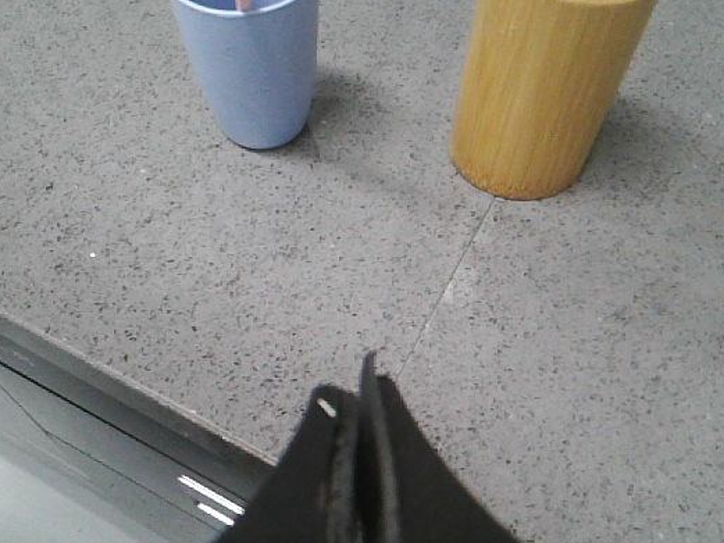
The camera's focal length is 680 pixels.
Find which of the spot at pixel (330,47) and the spot at pixel (612,317) lies farther from the camera. Answer: The spot at pixel (330,47)
depth of the spot at pixel (241,377) Answer: 33.1 cm
Depth to the spot at pixel (719,417), please. Answer: 32.6 cm
Is the spot at pixel (542,429) nearer the camera than the spot at pixel (689,211), or is it the reverse? Answer: The spot at pixel (542,429)
Can you estimate how far the spot at pixel (241,377) is from the spot at pixel (689,211)? Answer: 26.7 cm
Compute the depth of the spot at pixel (21,231) in camera coordinates. Answer: 37.7 cm
